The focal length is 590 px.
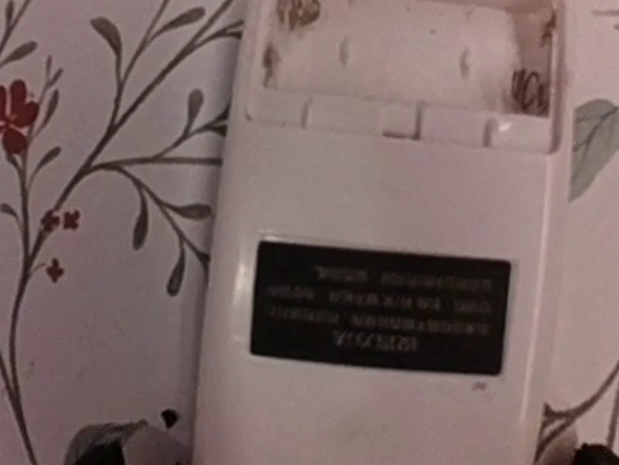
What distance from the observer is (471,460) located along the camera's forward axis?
8.1 cm

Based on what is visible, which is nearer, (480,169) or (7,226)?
(480,169)

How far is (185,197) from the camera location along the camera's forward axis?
0.106 metres

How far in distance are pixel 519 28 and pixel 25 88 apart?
99 millimetres

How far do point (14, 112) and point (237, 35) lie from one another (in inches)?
1.97

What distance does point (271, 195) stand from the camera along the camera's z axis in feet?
0.281

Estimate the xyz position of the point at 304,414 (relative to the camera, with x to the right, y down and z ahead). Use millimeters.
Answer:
(-1, 27, 85)

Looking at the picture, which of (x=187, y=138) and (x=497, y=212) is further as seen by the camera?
(x=187, y=138)

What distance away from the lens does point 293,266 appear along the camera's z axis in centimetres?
8.5

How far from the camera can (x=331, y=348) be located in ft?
0.276

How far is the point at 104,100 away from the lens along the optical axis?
108mm

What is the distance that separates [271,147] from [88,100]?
0.046 m

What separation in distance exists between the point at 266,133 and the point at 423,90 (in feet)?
0.101

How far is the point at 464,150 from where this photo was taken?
0.271 feet

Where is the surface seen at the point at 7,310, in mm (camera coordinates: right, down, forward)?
(-62, 17, 110)

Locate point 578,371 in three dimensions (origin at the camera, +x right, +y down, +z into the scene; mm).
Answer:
(48, 26, 96)

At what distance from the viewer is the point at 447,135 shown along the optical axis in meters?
0.083

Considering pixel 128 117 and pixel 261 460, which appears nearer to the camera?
pixel 261 460

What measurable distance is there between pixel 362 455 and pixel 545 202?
0.046 meters

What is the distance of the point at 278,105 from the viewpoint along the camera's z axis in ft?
0.283

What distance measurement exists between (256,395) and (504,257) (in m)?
0.042
